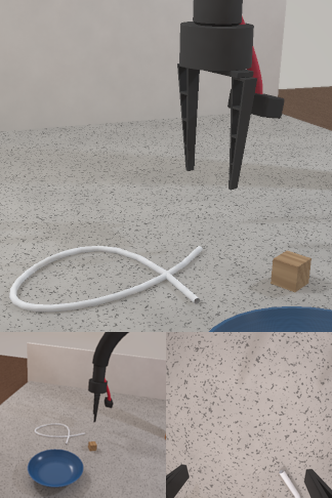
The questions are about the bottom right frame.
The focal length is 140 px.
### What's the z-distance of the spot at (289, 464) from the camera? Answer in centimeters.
14.8

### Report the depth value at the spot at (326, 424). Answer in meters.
0.137

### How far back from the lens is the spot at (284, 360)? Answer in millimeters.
131

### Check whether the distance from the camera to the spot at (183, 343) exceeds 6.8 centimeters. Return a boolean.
true

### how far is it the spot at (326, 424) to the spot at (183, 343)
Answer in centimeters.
18.4

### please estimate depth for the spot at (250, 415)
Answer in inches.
5.6

